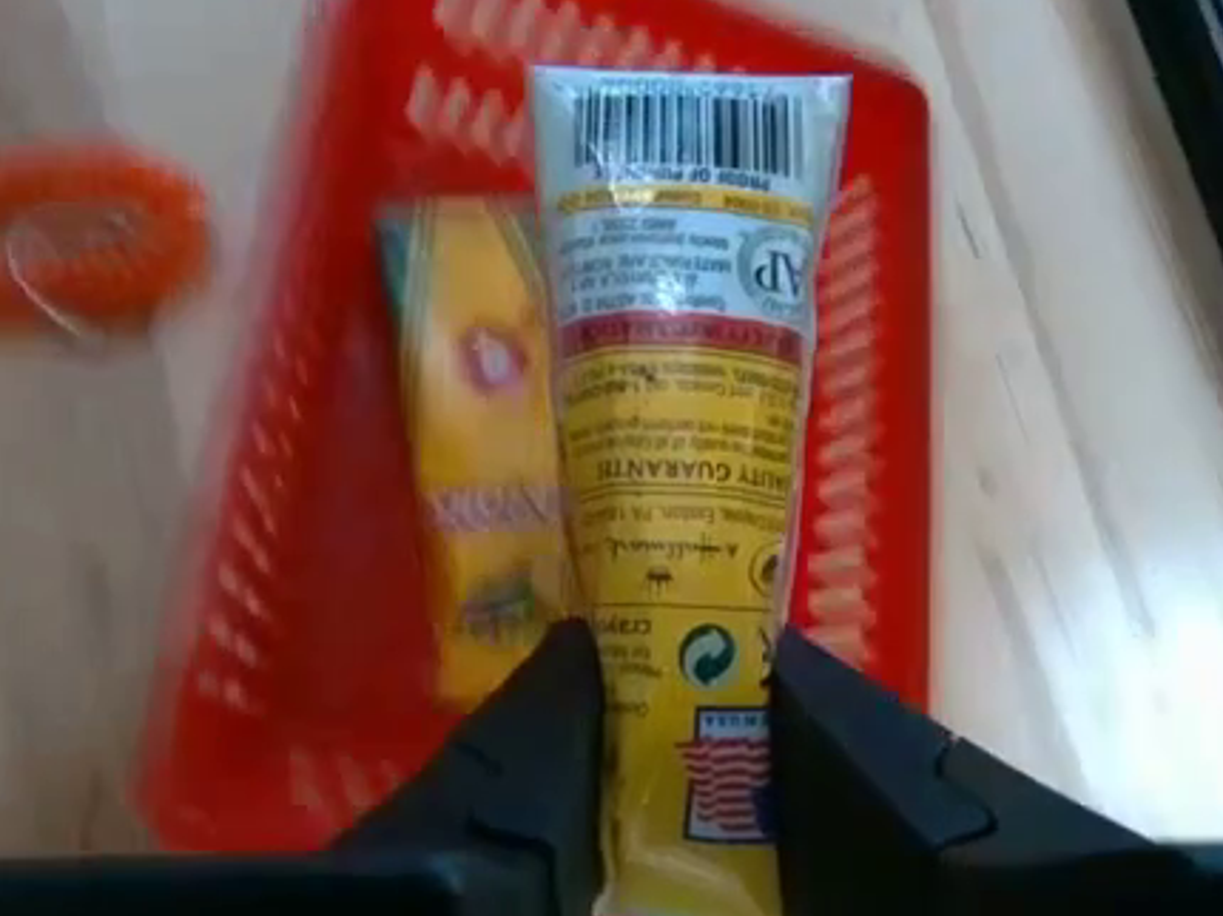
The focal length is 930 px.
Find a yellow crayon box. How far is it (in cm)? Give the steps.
Position in the image: (681, 413)
Edge pixels: (653, 914), (690, 76)
Apparent size = sqrt((690 - 653)^2 + (914 - 76)^2) = 839 px
Actual size: about 8.4 cm
Depth = focal length * actual size / apparent size = 930 * 8.4 / 839 = 9.3 cm
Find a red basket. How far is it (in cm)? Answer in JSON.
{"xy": [254, 641], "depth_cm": 16.1}
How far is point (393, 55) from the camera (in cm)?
16.4
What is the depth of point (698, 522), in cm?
9.1
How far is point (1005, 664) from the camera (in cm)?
22.9
